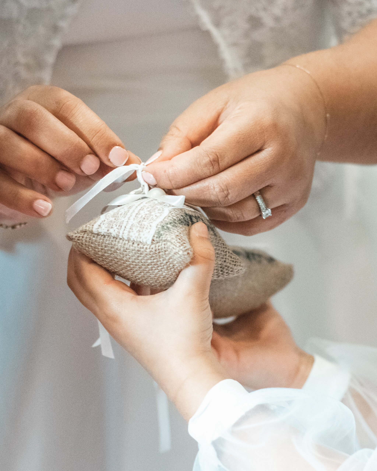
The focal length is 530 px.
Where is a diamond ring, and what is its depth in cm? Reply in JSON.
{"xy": [262, 205], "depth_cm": 39.1}
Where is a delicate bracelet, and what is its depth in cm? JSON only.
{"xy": [322, 98], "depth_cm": 43.3}
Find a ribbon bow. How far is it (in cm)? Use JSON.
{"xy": [124, 198], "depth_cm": 36.8}
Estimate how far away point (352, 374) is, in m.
0.465
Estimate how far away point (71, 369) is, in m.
0.432
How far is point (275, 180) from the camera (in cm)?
38.1
